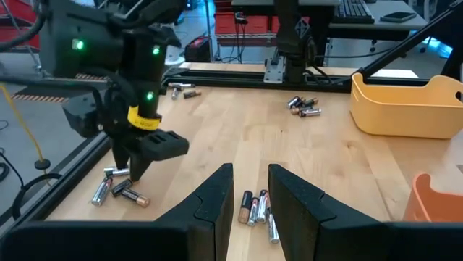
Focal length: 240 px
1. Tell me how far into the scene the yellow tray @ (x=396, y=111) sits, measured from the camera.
16.7 inches
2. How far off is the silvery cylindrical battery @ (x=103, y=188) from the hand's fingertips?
13.7 inches
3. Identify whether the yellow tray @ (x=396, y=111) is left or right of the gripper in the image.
right
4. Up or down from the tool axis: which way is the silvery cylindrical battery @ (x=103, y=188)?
down
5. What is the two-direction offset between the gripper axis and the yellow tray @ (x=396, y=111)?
11.2 inches right, 2.1 inches down
